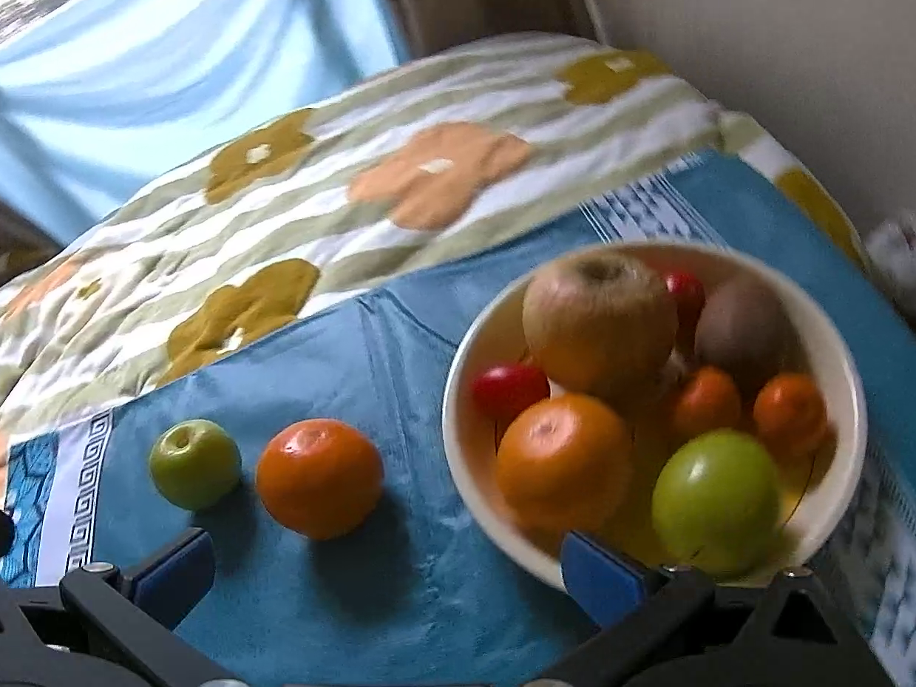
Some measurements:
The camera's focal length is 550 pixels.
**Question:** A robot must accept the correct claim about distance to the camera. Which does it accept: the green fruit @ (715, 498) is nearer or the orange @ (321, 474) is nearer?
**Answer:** the green fruit is nearer

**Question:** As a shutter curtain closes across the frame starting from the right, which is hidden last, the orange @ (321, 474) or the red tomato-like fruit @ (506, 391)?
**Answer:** the orange

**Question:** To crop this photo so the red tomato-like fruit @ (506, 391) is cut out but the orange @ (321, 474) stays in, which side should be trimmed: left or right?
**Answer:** right

